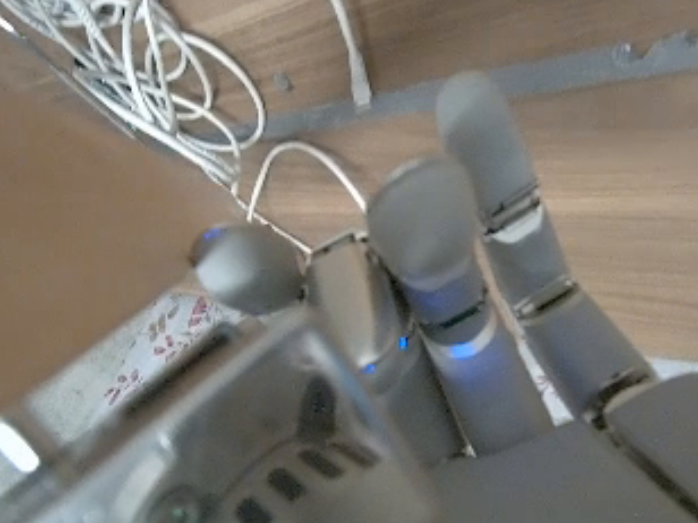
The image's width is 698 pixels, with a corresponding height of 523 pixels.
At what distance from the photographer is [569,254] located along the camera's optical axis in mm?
385

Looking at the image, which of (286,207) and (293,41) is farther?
(286,207)

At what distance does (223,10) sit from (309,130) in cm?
9.4

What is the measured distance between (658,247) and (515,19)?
17.6cm

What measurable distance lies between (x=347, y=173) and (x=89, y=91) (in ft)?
0.88

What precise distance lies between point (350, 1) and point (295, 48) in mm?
58

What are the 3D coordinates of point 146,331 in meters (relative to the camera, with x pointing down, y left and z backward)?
(0.117, 0.350, -0.883)

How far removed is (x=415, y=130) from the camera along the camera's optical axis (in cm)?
36.8

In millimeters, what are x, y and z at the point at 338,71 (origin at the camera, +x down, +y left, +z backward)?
(-116, 6, -363)

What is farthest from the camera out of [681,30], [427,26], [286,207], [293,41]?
[286,207]

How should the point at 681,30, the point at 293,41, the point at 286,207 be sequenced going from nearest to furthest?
the point at 681,30 → the point at 293,41 → the point at 286,207

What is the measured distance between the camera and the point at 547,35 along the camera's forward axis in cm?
28.0

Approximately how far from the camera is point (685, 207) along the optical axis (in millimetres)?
312

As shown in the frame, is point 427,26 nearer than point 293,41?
Yes

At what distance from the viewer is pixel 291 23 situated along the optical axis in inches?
13.84

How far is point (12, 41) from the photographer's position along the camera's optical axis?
20.34 inches

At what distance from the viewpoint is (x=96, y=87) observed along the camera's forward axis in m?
0.50

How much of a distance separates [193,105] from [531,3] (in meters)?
0.29

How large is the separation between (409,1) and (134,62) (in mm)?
256

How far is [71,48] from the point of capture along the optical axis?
457 mm

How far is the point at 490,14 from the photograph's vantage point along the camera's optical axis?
0.29 m

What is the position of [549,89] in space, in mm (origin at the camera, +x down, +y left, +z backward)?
(-89, -116, -300)
